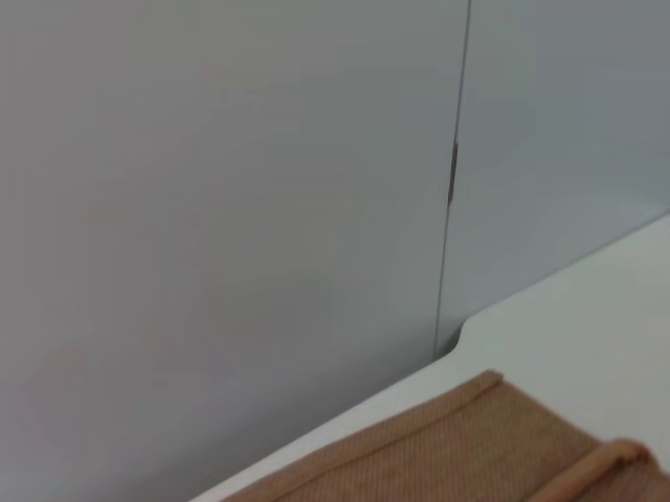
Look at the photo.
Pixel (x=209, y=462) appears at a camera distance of forty-one centimetres.
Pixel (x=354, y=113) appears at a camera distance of thirty-seven centimetres.
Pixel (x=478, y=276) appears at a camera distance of fifty-two centimetres.
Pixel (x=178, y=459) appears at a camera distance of thirty-nine centimetres.
